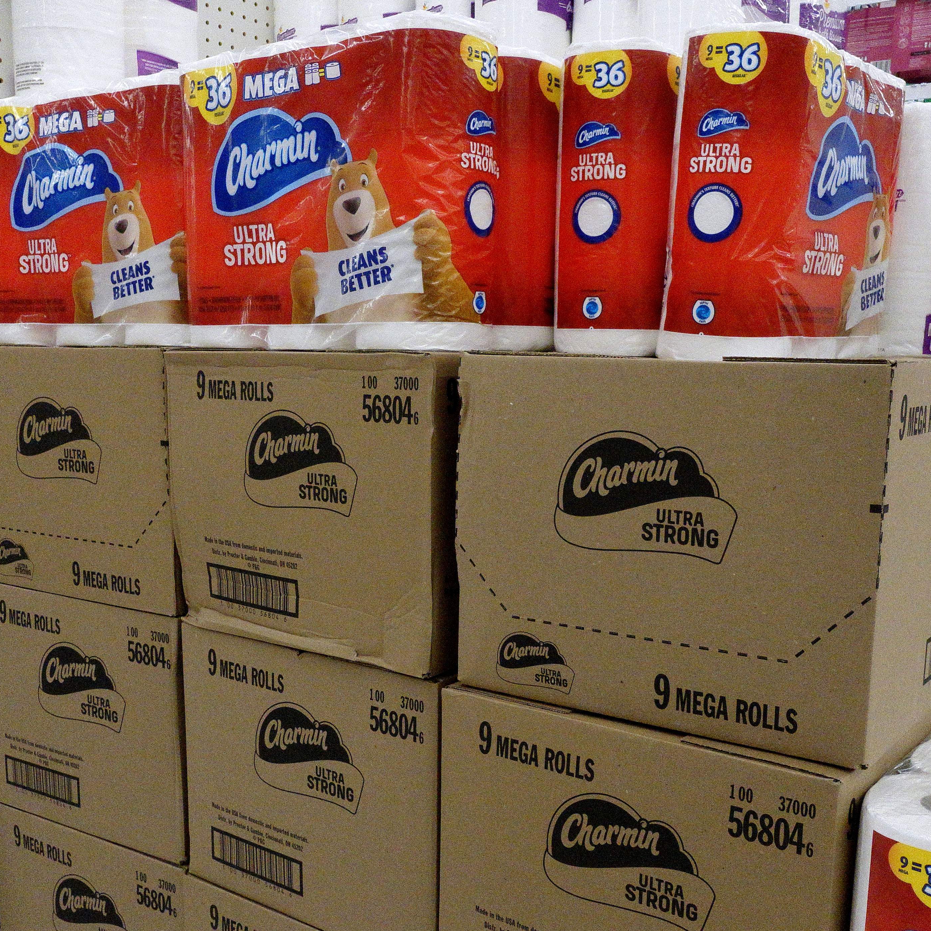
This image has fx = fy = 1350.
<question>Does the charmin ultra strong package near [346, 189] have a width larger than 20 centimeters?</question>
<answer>Yes</answer>
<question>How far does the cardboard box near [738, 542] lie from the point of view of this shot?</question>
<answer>The cardboard box near [738, 542] appears at a camera distance of 104.8 centimeters.</answer>
